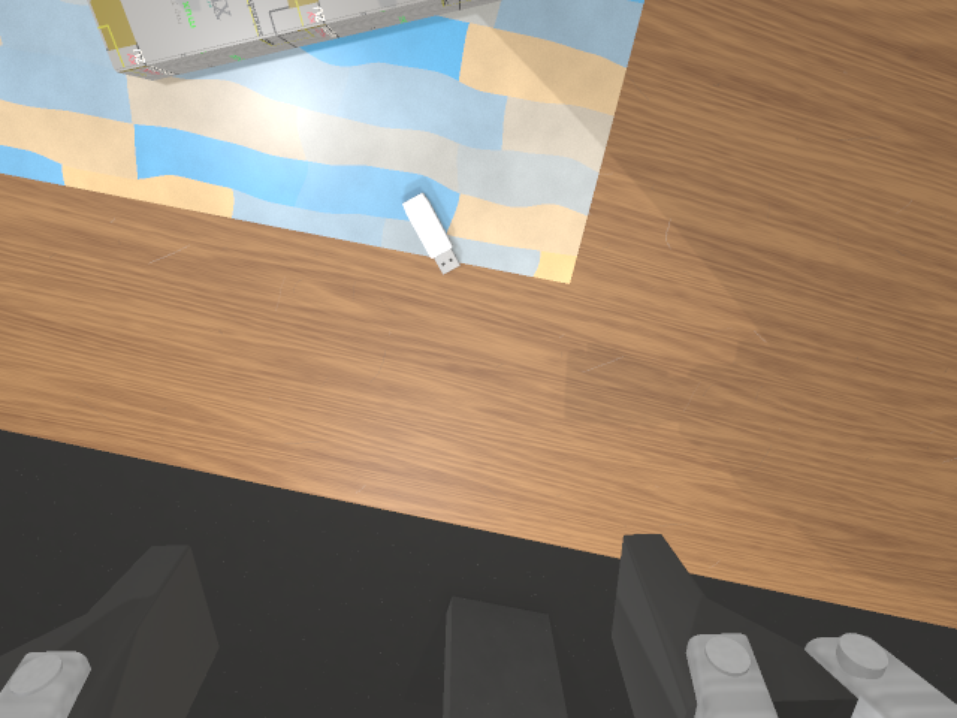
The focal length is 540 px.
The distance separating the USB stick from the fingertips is 263 mm.
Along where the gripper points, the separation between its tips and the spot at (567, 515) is 262 mm.
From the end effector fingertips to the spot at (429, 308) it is 272 mm.
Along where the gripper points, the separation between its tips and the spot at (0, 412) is 263 mm.
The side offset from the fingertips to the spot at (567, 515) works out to 83 mm to the right.
